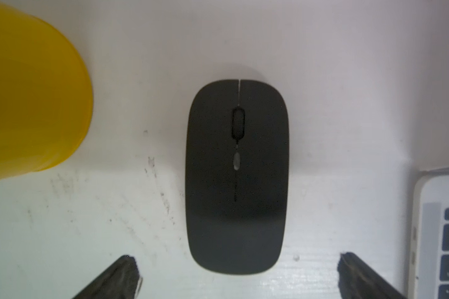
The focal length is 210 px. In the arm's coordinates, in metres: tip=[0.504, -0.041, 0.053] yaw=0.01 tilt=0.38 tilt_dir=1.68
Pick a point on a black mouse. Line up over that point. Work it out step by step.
Black mouse: pixel (238, 133)
Where the gripper would land: (240, 235)
Error right in the picture ~ 0.000 m
Error up in the picture ~ 0.054 m
Picture right, in the arm's axes = (cos(yaw), sin(yaw)) = (cos(0.01), sin(0.01)) = (1.000, 0.010)
Picture up, in the arm's axes = (-sin(yaw), cos(yaw)) = (-0.010, 1.000)
Move = error right * picture right + error up * picture up = 0.000 * (1.000, 0.010) + 0.054 * (-0.010, 1.000) = (-0.001, 0.054) m
Target = tip + move = (0.504, -0.041) + (-0.001, 0.054) = (0.503, 0.013) m
Distance to move = sqrt((-0.001)**2 + 0.054**2) = 0.054 m
Lined up before moving (within 0.02 m)? 0.054 >= 0.02, so no
